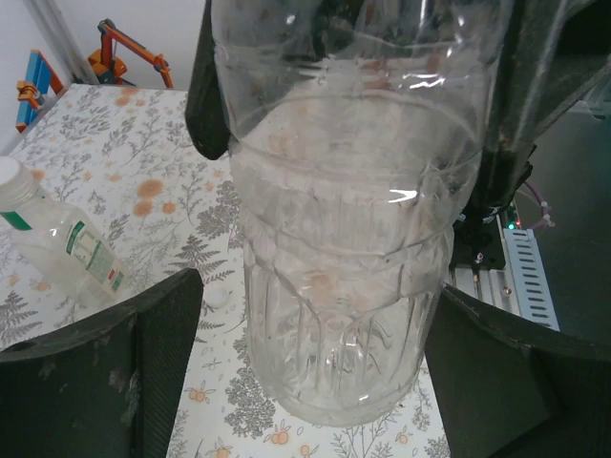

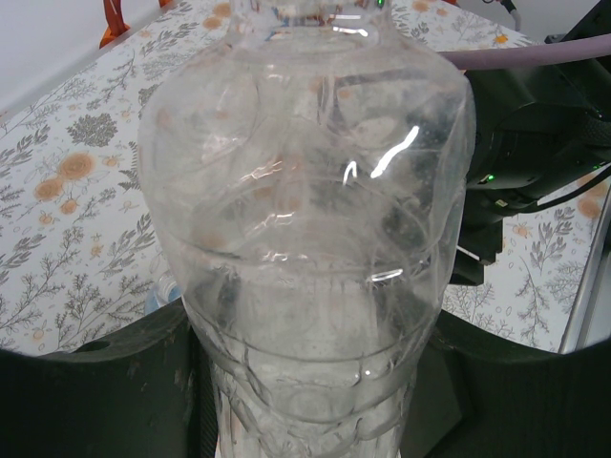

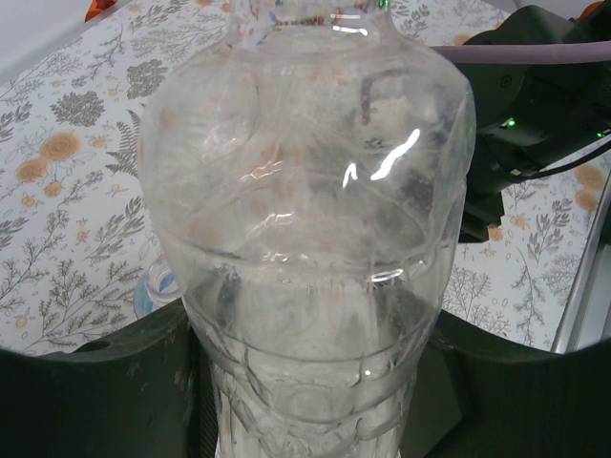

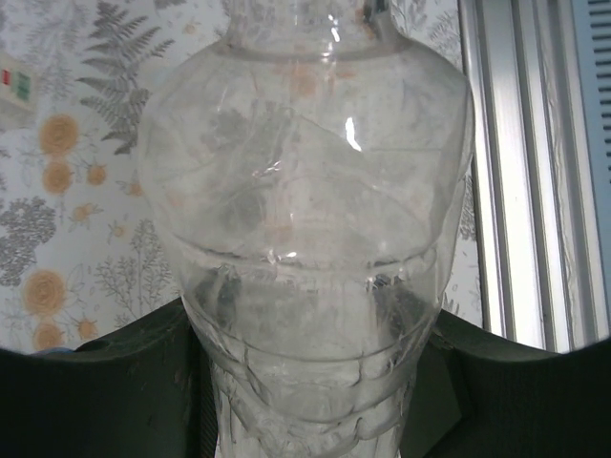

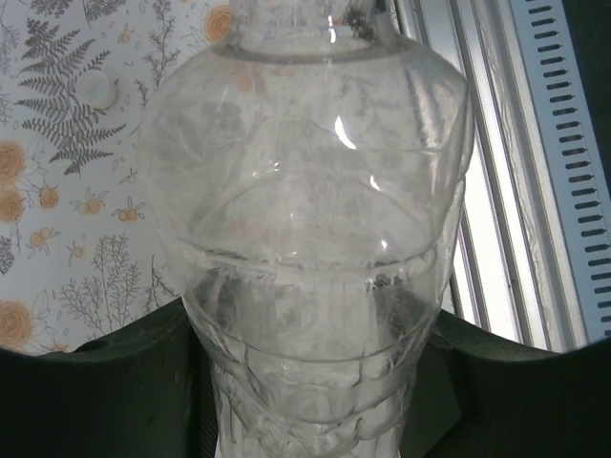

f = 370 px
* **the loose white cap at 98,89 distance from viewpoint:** 336 mm
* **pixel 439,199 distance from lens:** 303 mm
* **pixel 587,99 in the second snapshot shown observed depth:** 182 mm
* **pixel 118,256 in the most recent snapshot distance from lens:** 323 mm
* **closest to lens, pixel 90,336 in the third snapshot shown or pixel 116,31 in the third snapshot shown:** Pixel 90,336 in the third snapshot shown
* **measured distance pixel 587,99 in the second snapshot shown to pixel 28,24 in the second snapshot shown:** 623 mm
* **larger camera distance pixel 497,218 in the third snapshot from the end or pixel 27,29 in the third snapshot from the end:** Pixel 27,29 in the third snapshot from the end
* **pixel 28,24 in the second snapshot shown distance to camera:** 488 mm
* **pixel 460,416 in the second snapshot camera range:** 61 mm
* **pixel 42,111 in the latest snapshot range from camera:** 340 mm
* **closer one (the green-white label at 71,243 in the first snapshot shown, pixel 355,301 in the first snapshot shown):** Pixel 355,301 in the first snapshot shown
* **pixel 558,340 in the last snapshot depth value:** 287 mm
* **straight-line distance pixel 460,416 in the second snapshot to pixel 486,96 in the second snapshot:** 161 mm
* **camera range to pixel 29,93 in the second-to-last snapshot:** 342 mm
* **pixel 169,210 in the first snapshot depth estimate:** 546 mm
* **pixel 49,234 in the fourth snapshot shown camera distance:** 340 mm
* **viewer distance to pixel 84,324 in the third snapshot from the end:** 352 mm
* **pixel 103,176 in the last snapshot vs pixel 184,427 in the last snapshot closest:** Pixel 184,427 in the last snapshot
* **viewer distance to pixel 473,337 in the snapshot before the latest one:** 80 mm
